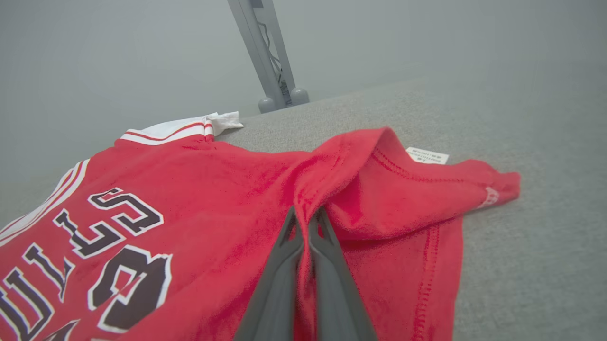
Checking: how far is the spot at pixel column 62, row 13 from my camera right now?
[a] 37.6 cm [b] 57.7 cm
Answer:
[a]
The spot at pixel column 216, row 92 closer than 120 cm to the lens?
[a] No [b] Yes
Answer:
[b]
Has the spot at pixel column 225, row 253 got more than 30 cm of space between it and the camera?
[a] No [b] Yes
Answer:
[a]
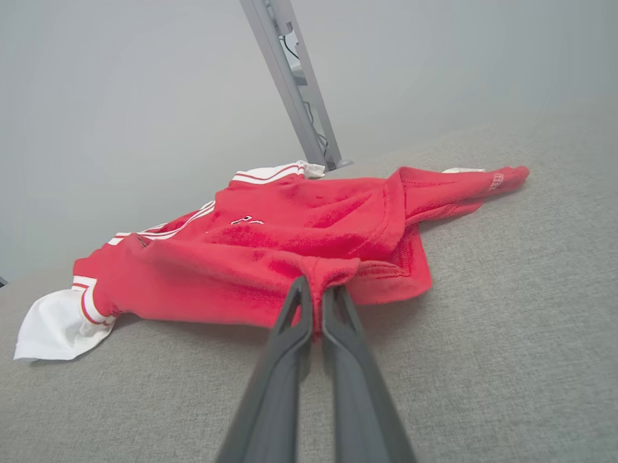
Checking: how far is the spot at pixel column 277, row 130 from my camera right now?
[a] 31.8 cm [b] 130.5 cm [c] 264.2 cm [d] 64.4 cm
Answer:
[d]
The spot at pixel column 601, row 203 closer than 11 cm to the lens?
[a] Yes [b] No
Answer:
[b]
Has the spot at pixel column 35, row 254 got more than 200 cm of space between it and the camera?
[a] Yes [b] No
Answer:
[b]
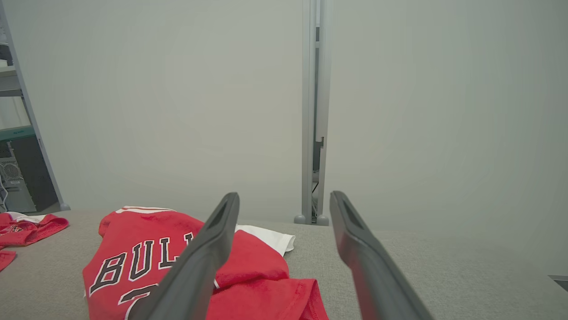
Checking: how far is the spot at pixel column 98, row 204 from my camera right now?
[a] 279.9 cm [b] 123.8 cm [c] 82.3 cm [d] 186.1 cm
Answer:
[c]
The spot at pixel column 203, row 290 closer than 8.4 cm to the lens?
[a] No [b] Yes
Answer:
[b]
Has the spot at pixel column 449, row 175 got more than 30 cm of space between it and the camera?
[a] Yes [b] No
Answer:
[a]
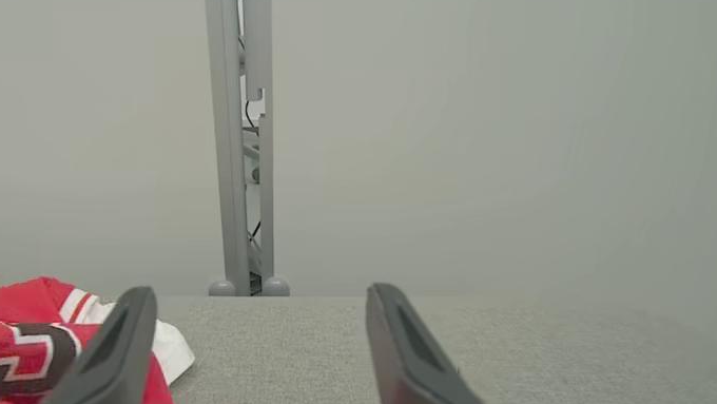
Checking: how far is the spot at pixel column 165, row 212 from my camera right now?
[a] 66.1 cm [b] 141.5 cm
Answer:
[a]
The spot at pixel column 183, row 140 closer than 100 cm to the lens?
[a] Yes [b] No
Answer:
[a]
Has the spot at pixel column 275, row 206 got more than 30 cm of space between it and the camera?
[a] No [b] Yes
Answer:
[b]
